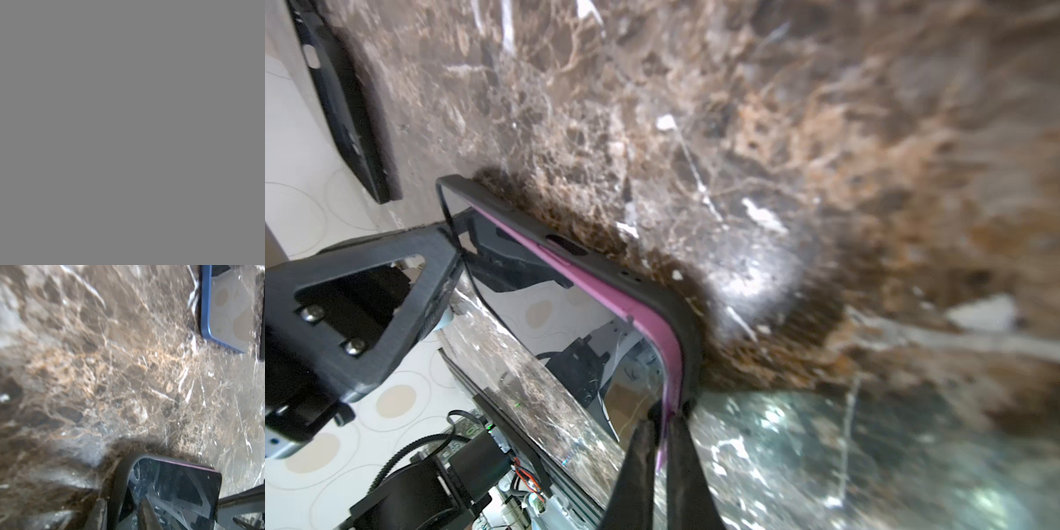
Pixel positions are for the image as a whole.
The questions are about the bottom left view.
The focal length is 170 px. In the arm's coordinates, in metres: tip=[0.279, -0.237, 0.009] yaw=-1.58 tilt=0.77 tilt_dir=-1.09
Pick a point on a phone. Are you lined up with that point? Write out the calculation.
Phone: at (174, 497)
Where the gripper would land if lowered vertically: (119, 510)
Gap right in the picture ≈ 0.053 m
Gap up in the picture ≈ -0.014 m (as if seen from straight overhead; perspective puts the point's pixel above the landing spot)
Picture right, in the arm's axes = (cos(yaw), sin(yaw)) = (cos(-1.58), sin(-1.58)) = (-0.009, -1.000)
Picture up, in the arm's axes = (-sin(yaw), cos(yaw)) = (1.000, -0.009)
Move = gap right · picture right + gap up · picture up = 0.053 · (-0.009, -1.000) + (-0.014) · (1.000, -0.009) = (-0.014, -0.053) m
New position = tip + move = (0.279, -0.237) + (-0.014, -0.053) = (0.265, -0.290) m
Length of the move = √((-0.014)² + (-0.053)²) = 0.055 m
Lined up (within 0.02 m)? 0.055 ≥ 0.02, so no
